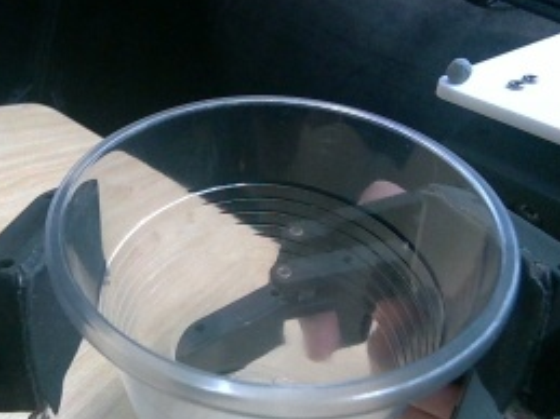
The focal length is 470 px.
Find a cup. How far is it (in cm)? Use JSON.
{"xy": [284, 249], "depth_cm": 14.2}
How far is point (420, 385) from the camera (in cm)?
6.0
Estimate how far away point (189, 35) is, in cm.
126.4
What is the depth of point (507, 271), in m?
0.071
